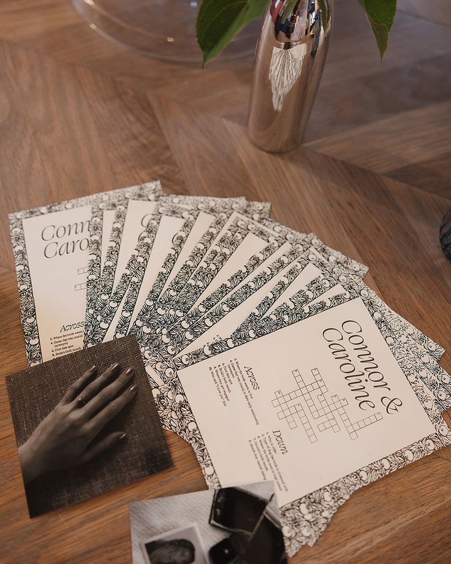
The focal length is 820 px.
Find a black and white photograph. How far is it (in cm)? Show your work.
Pixel: (85, 425)
Edges: (30, 515), (136, 344)
Span in the image = sqrt((136 - 30)**2 + (515 - 344)**2) = 201 px
True span ~ 15.0 cm
Distance = focal length * true span / span in the image = 820 * 15.0 / 201 = 61.2 cm
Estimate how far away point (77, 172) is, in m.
0.72
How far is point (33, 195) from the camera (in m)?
0.71
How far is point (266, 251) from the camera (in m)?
0.69
